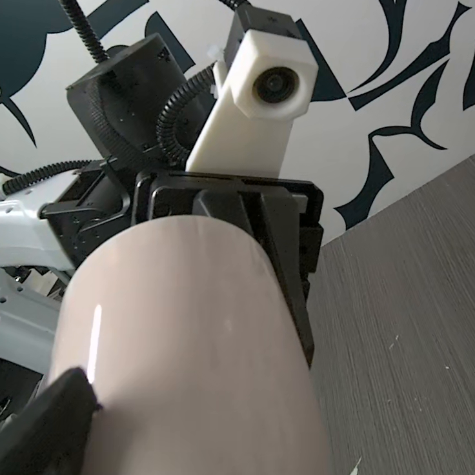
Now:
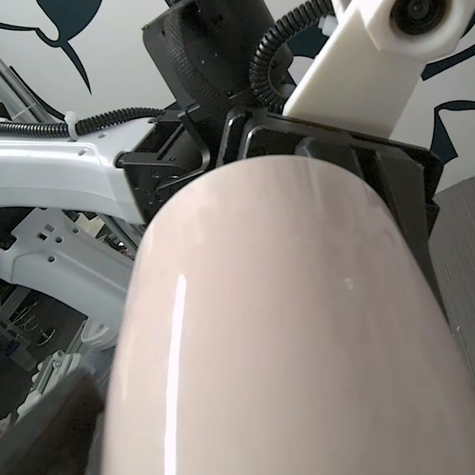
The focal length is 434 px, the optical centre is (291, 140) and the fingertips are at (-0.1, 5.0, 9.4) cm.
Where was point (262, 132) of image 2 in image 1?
[164, 191]
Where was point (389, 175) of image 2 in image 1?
[270, 213]
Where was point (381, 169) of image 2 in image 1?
[263, 209]
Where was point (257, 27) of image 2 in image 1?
[167, 91]
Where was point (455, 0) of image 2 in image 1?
[300, 78]
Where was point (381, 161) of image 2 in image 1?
[264, 202]
